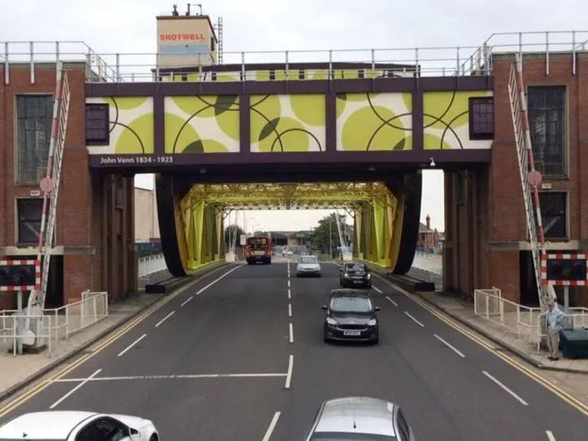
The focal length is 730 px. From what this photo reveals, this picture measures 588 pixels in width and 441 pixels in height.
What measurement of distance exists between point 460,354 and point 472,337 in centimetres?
347

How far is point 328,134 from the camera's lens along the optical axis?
3142 cm

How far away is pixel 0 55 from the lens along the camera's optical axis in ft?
104

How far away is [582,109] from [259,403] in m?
22.9

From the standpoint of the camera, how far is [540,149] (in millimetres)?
32300

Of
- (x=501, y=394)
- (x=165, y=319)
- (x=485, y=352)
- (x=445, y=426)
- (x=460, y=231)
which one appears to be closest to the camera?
(x=445, y=426)

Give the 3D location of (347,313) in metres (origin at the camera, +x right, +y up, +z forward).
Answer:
(1.79, -3.09, 24.31)

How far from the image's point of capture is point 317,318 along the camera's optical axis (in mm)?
29744

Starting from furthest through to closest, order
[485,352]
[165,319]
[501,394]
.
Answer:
[165,319] > [485,352] > [501,394]

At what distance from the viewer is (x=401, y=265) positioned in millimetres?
53818

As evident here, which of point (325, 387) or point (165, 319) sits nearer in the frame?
point (325, 387)

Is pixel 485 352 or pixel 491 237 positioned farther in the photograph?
pixel 491 237

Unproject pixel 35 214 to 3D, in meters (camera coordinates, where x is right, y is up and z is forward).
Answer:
(-11.57, 0.27, 32.33)

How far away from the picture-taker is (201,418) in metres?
13.8

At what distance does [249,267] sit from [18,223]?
41097mm

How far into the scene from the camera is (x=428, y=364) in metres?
20.1

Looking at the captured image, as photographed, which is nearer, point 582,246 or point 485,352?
point 485,352

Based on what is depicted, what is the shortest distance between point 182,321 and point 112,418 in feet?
64.4

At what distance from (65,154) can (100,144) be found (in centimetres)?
157

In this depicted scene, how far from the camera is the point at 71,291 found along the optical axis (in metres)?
31.3

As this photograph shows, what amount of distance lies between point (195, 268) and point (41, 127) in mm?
33285

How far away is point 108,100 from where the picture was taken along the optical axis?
1247 inches

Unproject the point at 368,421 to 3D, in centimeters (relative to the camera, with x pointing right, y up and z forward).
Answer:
(86, -234, 854)
